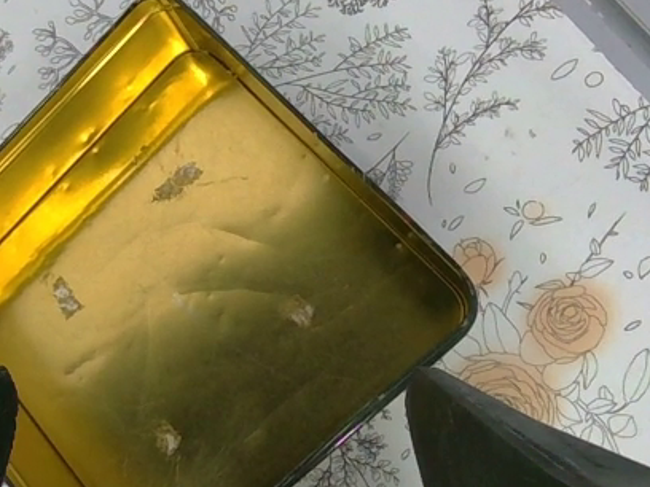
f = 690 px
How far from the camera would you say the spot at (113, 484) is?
~27.5cm

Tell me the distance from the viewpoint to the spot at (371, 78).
~29.8cm

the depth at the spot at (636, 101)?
~28.3cm

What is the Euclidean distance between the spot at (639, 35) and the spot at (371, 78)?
~11.0cm

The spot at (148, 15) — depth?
~26.5cm

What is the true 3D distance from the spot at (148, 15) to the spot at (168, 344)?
~13.2cm

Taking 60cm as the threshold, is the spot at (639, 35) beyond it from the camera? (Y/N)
N

